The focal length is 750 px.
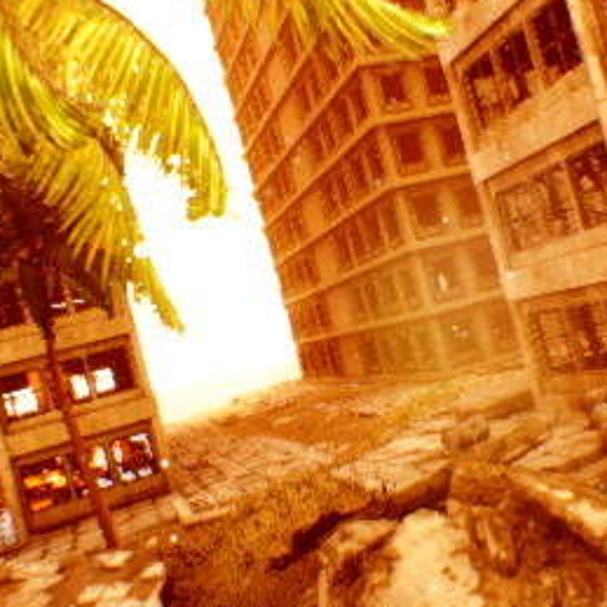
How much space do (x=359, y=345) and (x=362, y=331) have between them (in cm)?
93

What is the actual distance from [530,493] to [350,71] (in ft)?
103

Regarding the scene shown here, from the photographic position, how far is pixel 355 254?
138 feet

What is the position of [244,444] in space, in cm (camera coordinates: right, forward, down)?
(-254, 3341, 627)

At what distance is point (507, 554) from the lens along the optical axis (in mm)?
7251

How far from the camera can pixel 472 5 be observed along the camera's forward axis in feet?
56.1

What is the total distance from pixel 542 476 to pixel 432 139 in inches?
1188

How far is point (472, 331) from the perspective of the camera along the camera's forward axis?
117 feet

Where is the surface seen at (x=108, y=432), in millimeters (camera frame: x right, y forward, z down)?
(-6523, 25508, 4371)

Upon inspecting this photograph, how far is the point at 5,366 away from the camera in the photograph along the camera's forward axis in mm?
24907

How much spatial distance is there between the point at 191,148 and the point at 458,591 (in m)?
5.07

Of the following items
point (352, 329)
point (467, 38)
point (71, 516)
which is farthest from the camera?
point (352, 329)

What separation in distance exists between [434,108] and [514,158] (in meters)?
20.3

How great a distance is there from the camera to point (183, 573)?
14551 mm

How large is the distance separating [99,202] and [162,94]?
122cm

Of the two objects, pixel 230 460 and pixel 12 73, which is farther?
pixel 230 460

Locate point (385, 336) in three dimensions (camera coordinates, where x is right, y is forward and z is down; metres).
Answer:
(4.54, 40.74, 1.81)

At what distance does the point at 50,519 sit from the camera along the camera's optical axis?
2475 cm

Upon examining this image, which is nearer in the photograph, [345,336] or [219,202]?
[219,202]

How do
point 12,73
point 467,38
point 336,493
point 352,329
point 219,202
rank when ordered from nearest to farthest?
point 12,73 → point 219,202 → point 336,493 → point 467,38 → point 352,329

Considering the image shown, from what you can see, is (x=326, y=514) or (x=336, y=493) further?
(x=336, y=493)

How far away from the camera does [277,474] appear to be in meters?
23.3

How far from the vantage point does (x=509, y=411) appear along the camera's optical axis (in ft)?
62.8
